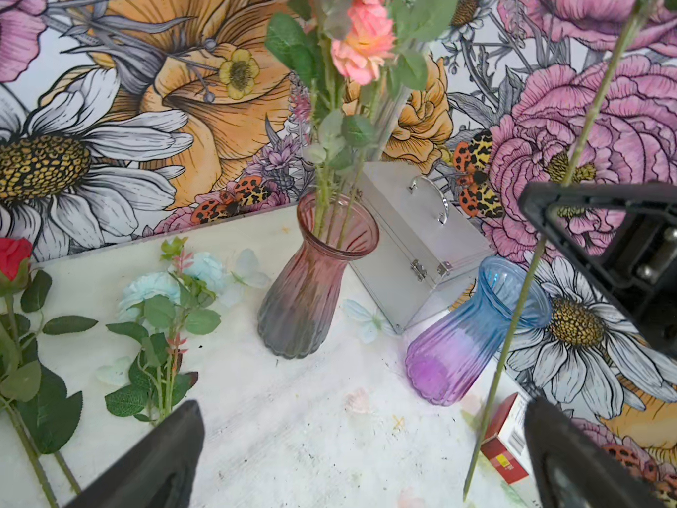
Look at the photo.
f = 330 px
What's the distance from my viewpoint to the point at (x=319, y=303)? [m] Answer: 0.426
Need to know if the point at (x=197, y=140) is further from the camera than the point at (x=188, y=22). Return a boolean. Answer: true
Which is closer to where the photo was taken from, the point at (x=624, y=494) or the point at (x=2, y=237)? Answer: point at (x=624, y=494)
